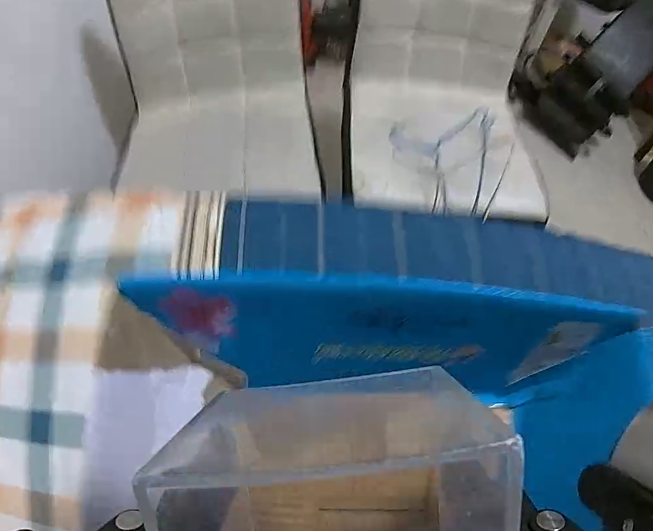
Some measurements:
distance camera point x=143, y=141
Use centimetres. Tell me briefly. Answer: Its depth is about 82.1 cm.
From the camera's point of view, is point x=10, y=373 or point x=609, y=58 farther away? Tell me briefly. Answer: It's point x=609, y=58.
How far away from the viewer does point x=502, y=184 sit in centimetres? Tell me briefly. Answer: The camera is 77.1 cm from point x=502, y=184.
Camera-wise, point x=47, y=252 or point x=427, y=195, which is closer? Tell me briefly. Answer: Point x=47, y=252 is closest.
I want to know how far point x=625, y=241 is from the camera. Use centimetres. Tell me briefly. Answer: I'd say 127.2 cm.
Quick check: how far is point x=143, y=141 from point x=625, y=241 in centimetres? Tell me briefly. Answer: I get 164.0 cm.
